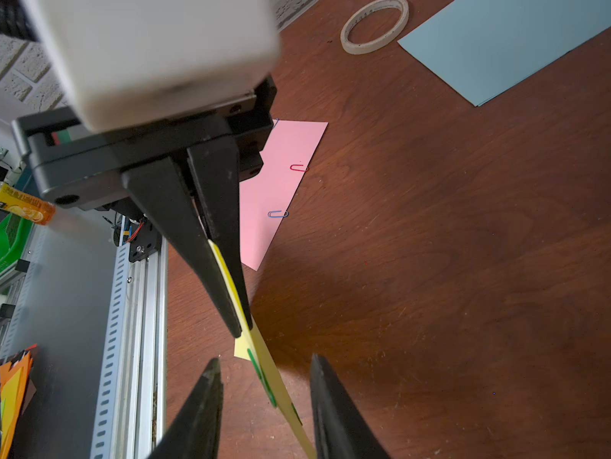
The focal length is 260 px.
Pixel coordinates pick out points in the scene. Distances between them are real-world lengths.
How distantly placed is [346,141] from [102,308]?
18.51 inches

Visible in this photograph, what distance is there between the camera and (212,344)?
0.30 meters

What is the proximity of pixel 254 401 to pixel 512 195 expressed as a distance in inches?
11.49

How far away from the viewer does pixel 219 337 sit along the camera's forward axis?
297 millimetres

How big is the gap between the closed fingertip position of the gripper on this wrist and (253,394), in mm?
199

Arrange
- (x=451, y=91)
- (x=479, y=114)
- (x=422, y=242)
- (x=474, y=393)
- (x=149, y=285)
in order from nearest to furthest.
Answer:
(x=474, y=393)
(x=422, y=242)
(x=479, y=114)
(x=451, y=91)
(x=149, y=285)

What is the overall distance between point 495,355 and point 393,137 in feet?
0.69

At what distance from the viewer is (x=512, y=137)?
0.855ft

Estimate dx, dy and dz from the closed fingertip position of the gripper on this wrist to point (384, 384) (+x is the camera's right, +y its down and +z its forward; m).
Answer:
(0.076, 0.069, 0.130)

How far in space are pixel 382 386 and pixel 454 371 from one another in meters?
0.05

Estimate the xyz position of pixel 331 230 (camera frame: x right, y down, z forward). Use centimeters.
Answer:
(2.6, 0.1, 29.3)

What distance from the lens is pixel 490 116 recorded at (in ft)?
0.91

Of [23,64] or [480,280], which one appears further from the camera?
[23,64]

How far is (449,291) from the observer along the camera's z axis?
9.18 inches

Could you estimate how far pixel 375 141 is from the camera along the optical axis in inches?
12.40

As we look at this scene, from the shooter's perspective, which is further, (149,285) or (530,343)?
(149,285)

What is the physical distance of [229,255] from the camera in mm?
119

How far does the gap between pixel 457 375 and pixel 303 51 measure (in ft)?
1.50

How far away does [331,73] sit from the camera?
0.39 meters

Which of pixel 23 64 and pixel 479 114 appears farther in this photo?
pixel 23 64

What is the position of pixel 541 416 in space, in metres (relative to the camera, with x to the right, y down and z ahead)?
(0.148, 0.111, 0.191)

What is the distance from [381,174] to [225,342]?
0.822 ft

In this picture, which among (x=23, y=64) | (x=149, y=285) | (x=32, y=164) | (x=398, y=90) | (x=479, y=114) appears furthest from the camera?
(x=23, y=64)

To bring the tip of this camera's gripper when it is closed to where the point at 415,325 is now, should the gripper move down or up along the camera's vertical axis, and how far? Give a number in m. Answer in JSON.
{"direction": "down", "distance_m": 0.025}

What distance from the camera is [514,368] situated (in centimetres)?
20.3

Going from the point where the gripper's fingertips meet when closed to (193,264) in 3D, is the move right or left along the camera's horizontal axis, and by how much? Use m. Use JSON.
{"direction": "left", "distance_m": 0.039}

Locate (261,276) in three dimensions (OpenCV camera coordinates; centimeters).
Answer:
(-5.5, 5.2, 30.6)
